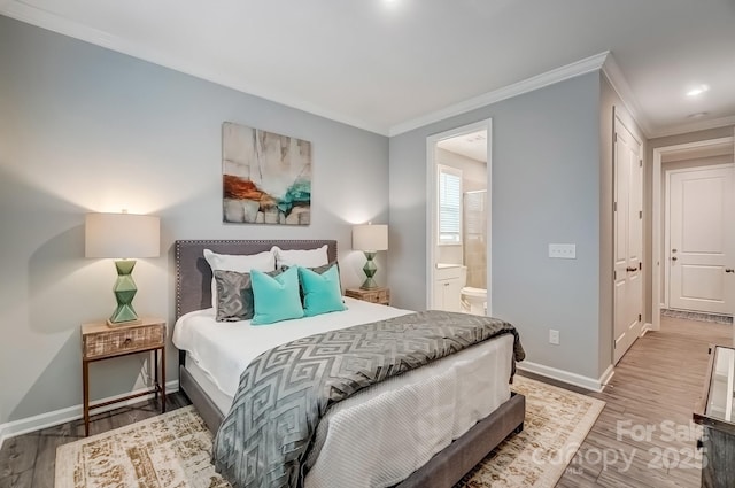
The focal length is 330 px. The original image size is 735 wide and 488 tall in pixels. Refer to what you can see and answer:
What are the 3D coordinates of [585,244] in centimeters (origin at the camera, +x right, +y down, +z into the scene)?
(180, 0, 276)

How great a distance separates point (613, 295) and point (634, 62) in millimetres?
1979

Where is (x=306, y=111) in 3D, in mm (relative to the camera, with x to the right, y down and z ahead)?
(-657, -1413, 3576)

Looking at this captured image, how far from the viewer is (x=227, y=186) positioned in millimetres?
3010

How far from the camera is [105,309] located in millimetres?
2426

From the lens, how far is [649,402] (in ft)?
8.29

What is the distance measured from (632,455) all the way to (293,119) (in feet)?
12.2

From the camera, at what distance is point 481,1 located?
2.05m

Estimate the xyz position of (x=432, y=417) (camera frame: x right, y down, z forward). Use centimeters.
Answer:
(30, 79, 153)

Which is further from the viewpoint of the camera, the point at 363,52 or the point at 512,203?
the point at 512,203

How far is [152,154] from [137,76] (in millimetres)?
582

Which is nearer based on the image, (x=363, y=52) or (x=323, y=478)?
(x=323, y=478)

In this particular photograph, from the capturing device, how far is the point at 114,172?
2.46 meters

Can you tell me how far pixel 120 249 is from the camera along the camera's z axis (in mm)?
2146

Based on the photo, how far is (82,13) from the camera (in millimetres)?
2178

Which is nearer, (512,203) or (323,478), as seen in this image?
(323,478)

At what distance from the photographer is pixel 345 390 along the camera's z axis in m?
1.24

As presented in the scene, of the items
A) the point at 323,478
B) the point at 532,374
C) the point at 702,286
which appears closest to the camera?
the point at 323,478

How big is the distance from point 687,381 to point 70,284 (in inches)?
194

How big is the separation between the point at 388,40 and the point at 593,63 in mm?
1662

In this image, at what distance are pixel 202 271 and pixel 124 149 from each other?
3.52 feet

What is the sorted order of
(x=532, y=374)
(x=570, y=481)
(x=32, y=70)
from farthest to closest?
(x=532, y=374) > (x=32, y=70) > (x=570, y=481)

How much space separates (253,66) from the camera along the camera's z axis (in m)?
2.83
